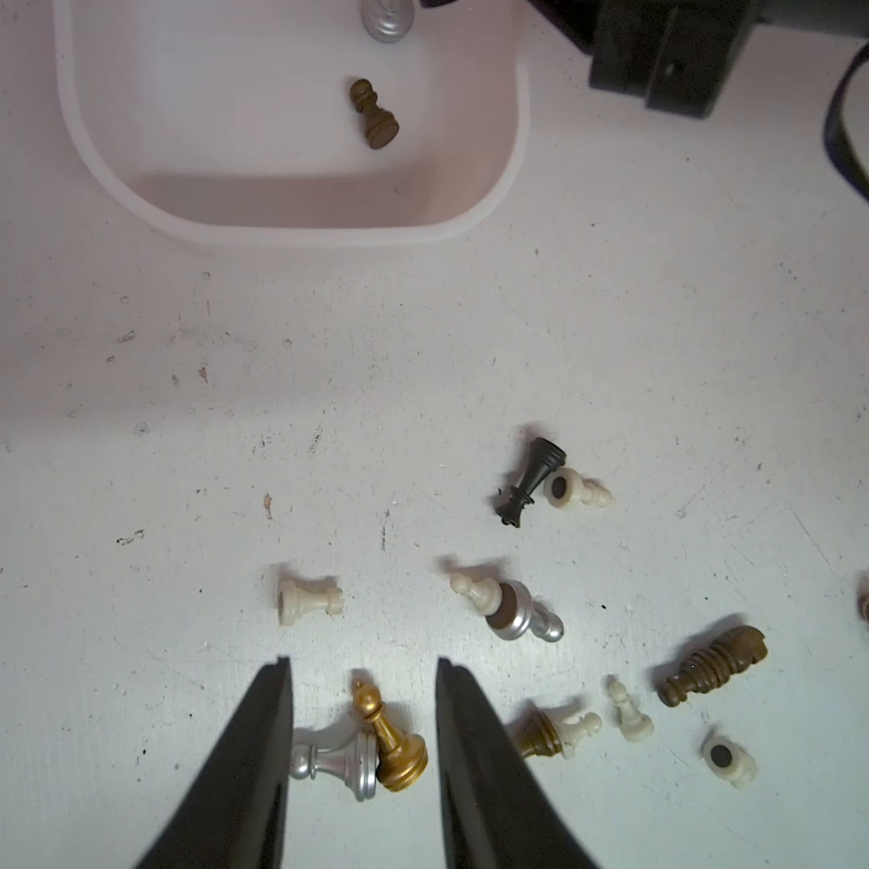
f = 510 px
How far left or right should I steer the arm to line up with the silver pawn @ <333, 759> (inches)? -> 0.4 in to the left, approximately.
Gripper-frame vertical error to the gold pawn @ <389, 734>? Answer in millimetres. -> The gripper should go 135 mm down.
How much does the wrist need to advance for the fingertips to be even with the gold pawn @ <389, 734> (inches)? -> 3.0 in forward.
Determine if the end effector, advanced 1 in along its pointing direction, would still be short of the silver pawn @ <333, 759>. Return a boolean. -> True
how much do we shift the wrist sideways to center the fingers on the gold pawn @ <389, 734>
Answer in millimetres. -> Looks like 13 mm to the right.
